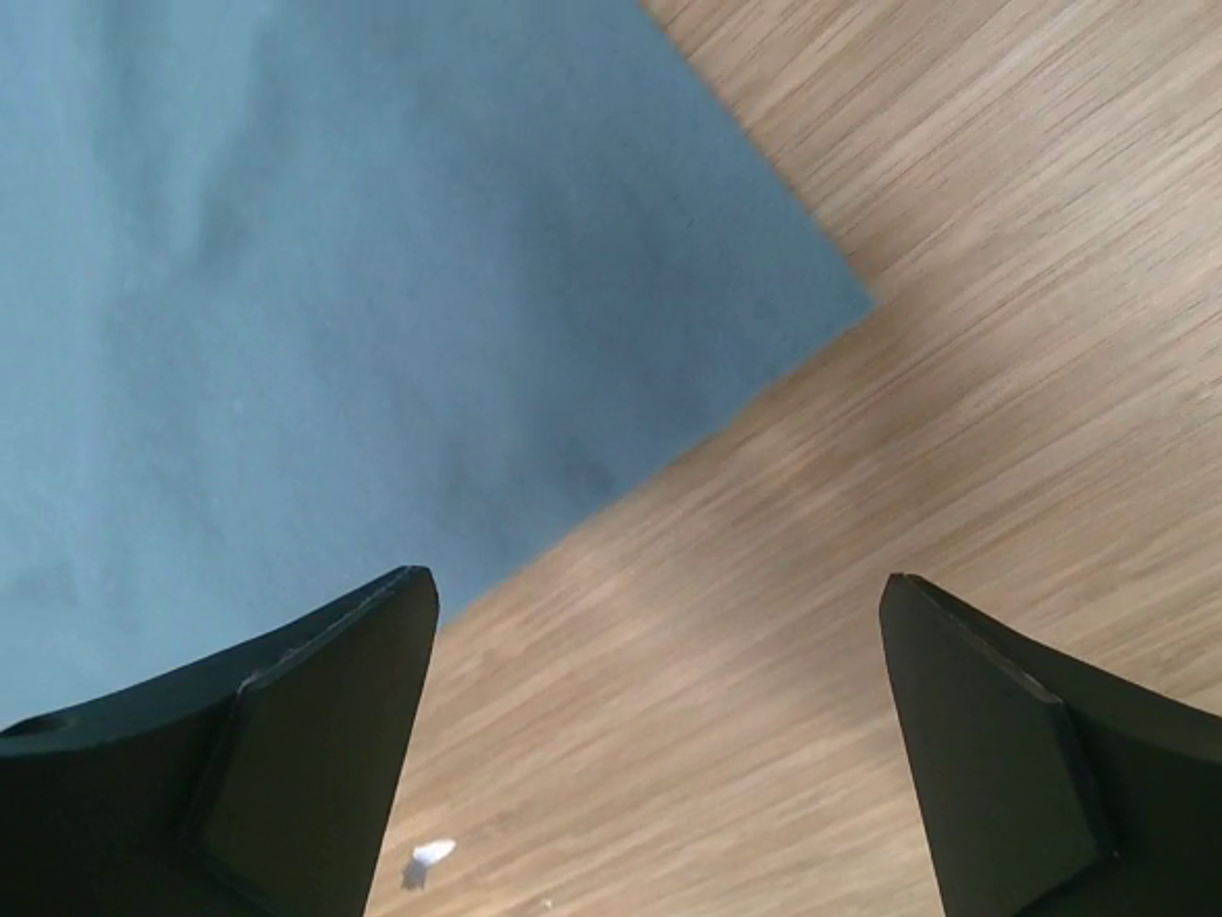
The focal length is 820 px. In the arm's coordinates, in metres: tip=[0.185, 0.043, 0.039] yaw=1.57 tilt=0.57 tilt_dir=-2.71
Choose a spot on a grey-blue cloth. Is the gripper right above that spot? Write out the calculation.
Grey-blue cloth: pixel (377, 281)
Where the gripper would land: (693, 531)
Error right in the image ~ -0.069 m
Error up in the image ~ 0.052 m
Image right, in the arm's axes = (cos(yaw), sin(yaw)) = (cos(1.57), sin(1.57)) = (0.001, 1.000)
Image up, in the arm's axes = (-sin(yaw), cos(yaw)) = (-1.000, 0.001)
Move = error right * image right + error up * image up = -0.069 * (0.001, 1.000) + 0.052 * (-1.000, 0.001) = (-0.052, -0.069) m
Target = tip + move = (0.185, 0.043) + (-0.052, -0.069) = (0.133, -0.026) m
Length of the move = sqrt((-0.052)**2 + (-0.069)**2) = 0.086 m
Lined up (within 0.02 m)? 0.086 >= 0.02, so no
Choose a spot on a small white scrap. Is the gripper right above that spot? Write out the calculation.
Small white scrap: pixel (437, 851)
Where the gripper would land: (693, 531)
Error right in the image ~ -0.074 m
Error up in the image ~ -0.108 m
Image right, in the arm's axes = (cos(yaw), sin(yaw)) = (cos(1.57), sin(1.57)) = (0.001, 1.000)
Image up, in the arm's axes = (-sin(yaw), cos(yaw)) = (-1.000, 0.001)
Move = error right * image right + error up * image up = -0.074 * (0.001, 1.000) + (-0.108) * (-1.000, 0.001) = (0.108, -0.074) m
Target = tip + move = (0.185, 0.043) + (0.108, -0.074) = (0.293, -0.031) m
Length of the move = sqrt(0.108**2 + (-0.074)**2) = 0.131 m
Lined up (within 0.02 m)? 0.131 >= 0.02, so no
